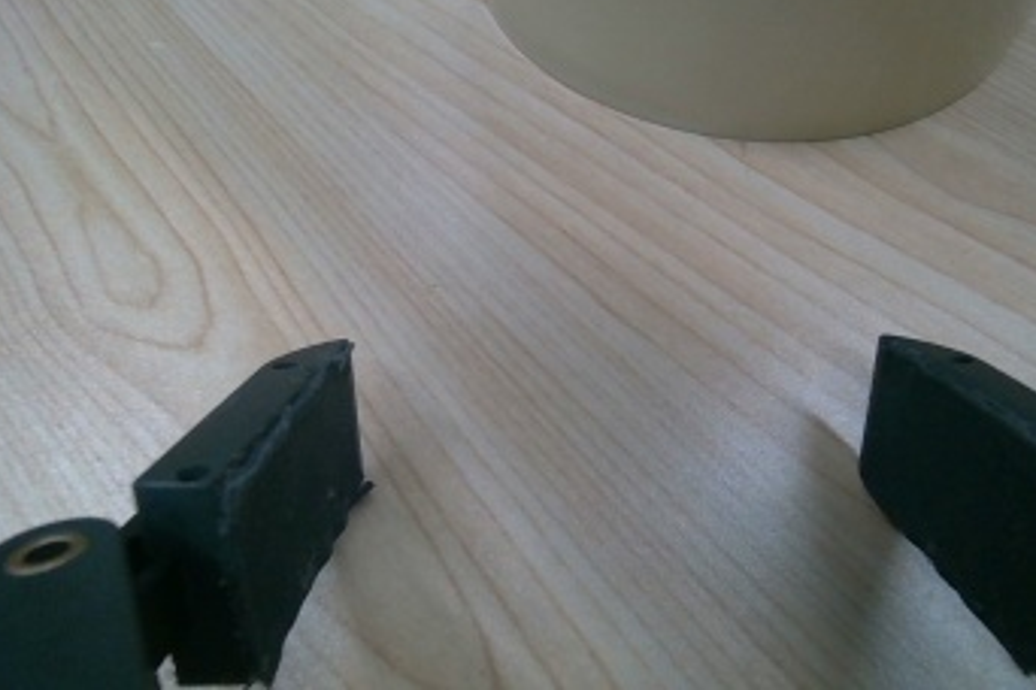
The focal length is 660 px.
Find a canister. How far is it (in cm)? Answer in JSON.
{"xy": [761, 40], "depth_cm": 11.4}
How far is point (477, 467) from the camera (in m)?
0.102
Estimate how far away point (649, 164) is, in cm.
13.2
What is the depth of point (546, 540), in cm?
9.7
